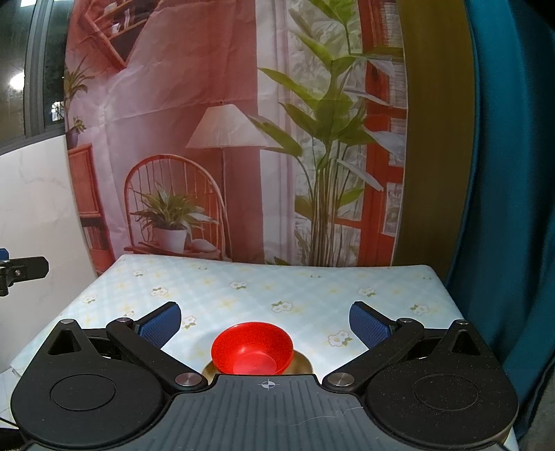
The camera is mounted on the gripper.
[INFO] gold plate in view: Yes
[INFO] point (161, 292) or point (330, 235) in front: point (161, 292)
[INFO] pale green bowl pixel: No pale green bowl visible
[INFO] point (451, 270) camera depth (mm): 707
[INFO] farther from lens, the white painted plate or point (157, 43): Not in frame
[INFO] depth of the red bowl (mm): 403
